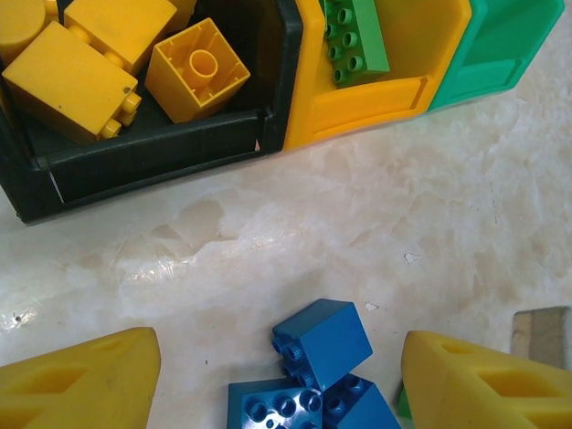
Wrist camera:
**Question:** What's the camera depth reading for the black bin @ (155, 159)?
**Answer:** 15 cm.

**Question:** how about the blue legos @ (322, 340), is it farther than 30 cm from the camera
**Answer:** No.

**Question:** camera to the orange bin @ (357, 104) longer than camera to pixel (447, 208)?
**Answer:** No.

**Question:** Distance of the blue legos @ (322, 340) relative to the green lego @ (355, 36)?
**Answer:** 18 cm.

**Question:** Find the difference in distance from the camera, pixel (444, 229) versus pixel (483, 369).
**Answer:** 22 cm.

**Question:** Estimate the distance from the camera to the green lego @ (355, 36).
**Answer:** 23 cm.

**Question:** Pixel (62, 157) is it farther from camera than pixel (229, 8)?
**Answer:** No.

**Question:** Which lies at a shorter distance from the camera: pixel (337, 346) or pixel (440, 215)?
**Answer:** Pixel (337, 346).

